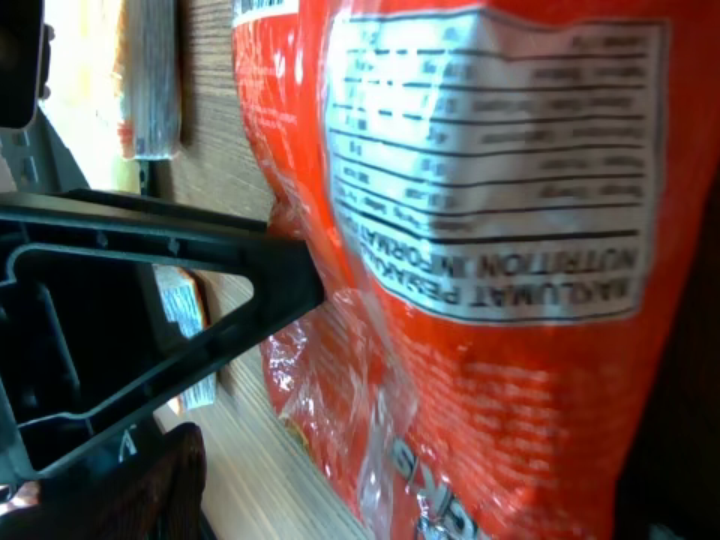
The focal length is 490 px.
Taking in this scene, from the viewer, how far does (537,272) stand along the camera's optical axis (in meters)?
0.054

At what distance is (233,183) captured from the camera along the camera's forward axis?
19.9 cm

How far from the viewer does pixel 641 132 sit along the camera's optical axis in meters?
0.049

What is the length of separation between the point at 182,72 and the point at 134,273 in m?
0.127

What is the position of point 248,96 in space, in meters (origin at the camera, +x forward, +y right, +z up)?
(0.097, -0.022, 0.034)

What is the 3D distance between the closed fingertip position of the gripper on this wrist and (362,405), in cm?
0.8

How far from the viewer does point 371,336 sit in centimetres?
8.6

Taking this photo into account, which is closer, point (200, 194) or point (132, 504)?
point (132, 504)

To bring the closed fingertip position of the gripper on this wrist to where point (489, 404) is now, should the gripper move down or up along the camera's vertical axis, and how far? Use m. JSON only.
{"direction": "up", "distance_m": 0.017}

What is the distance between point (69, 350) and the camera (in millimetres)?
114

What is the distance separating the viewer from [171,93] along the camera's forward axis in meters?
0.219

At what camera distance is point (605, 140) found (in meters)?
0.049

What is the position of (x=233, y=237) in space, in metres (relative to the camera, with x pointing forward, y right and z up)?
(0.109, -0.028, 0.007)

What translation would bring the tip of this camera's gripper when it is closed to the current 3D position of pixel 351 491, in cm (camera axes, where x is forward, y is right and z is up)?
(0.9, -0.5, -1.3)

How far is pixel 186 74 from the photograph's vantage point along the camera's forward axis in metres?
0.214

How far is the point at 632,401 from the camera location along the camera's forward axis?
60 mm

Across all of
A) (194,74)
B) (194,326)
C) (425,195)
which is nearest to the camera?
(425,195)

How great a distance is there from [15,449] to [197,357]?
42mm

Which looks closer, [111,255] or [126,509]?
[126,509]

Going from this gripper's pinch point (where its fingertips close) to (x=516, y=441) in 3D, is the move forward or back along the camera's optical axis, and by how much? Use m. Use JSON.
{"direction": "back", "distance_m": 0.033}

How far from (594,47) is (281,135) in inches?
2.15

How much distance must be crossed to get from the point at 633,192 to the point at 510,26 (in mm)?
22

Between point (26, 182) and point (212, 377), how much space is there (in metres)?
0.368

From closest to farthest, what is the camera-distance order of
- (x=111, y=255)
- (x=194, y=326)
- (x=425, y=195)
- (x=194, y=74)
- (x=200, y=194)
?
(x=425, y=195), (x=111, y=255), (x=194, y=74), (x=200, y=194), (x=194, y=326)

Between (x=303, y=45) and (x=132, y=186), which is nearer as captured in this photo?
(x=303, y=45)

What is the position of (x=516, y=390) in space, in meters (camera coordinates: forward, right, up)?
(0.060, 0.020, -0.015)

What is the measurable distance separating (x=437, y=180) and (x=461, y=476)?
0.044m
